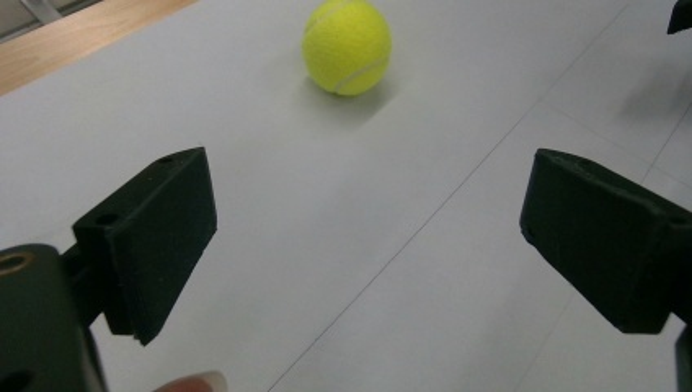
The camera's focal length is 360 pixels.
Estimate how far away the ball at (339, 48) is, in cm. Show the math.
Physical size ≈ 6.3 cm
Opposite edges: (301, 48), (390, 48)
Apparent size = 390 − 301 = 89 px
Distance from the camera = focal length × physical size / apparent size = 360 × 6.3 / 89 = 25.5 cm
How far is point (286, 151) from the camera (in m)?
0.25
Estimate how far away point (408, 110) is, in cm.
27.8
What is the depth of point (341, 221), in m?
0.23
